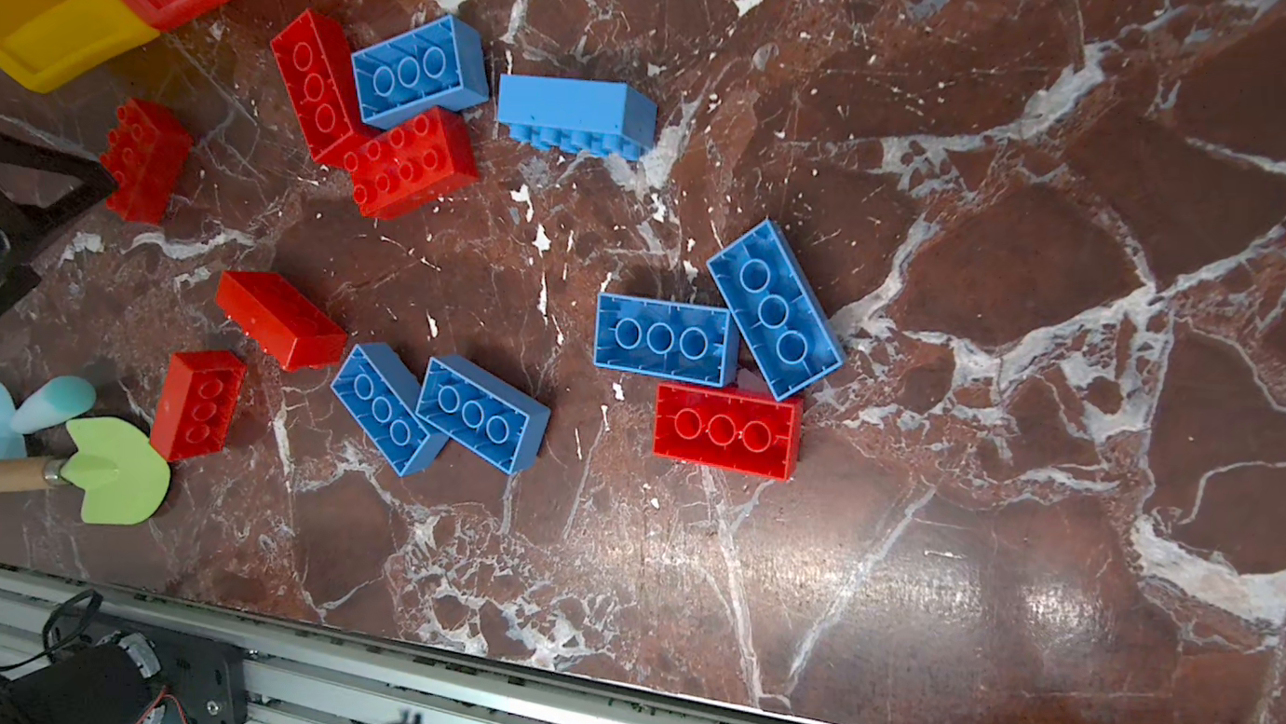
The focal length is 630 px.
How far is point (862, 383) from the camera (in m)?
0.277
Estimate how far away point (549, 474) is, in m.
0.335
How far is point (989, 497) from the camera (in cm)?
26.6
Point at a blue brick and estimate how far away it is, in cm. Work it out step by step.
Location: (766, 292)
Edges: (740, 238), (812, 382)
Apparent span = sqrt((812 - 740)^2 + (382 - 238)^2) = 161 px
True span ≈ 6.5 cm
Distance = focal length * true span / apparent span = 630 * 6.5 / 161 = 25.4 cm
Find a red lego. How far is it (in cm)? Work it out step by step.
Location: (201, 389)
Edges: (183, 458), (211, 351)
Apparent span = sqrt((211 - 183)^2 + (458 - 351)^2) = 111 px
True span ≈ 7.0 cm
Distance = focal length * true span / apparent span = 630 * 7.0 / 111 = 39.7 cm
